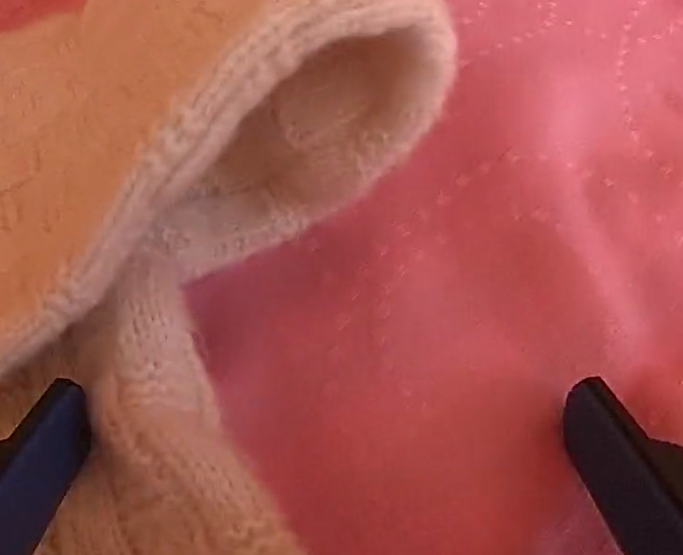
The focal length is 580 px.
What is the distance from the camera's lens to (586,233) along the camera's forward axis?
0.461 feet

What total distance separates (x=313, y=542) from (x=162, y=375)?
0.145 feet

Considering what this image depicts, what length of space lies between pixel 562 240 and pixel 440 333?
0.136 ft

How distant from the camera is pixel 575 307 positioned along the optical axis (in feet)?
0.425

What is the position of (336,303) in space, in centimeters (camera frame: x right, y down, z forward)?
(-0.1, 0.6, 13.5)

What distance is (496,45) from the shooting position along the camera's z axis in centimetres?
18.6

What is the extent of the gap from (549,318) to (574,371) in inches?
0.56

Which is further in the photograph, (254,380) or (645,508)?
(254,380)

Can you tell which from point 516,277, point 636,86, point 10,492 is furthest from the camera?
point 636,86

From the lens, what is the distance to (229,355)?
13.0 centimetres

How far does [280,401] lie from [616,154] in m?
0.118

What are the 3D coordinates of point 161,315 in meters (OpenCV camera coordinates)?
(-0.035, 0.008, 0.111)

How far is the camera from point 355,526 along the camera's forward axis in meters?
0.108

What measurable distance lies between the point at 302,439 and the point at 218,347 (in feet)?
0.098

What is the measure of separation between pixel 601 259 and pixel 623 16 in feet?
0.402

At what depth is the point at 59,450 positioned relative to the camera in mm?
94

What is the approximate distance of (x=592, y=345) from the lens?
4.89 inches

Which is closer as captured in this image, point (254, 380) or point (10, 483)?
point (10, 483)

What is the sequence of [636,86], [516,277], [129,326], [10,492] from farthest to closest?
1. [636,86]
2. [516,277]
3. [129,326]
4. [10,492]

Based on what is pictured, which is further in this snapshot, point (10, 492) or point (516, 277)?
point (516, 277)

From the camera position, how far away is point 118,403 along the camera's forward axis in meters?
0.098

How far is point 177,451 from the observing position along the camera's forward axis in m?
0.094

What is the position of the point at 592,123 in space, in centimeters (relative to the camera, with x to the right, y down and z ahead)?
(7.8, -4.6, 16.3)
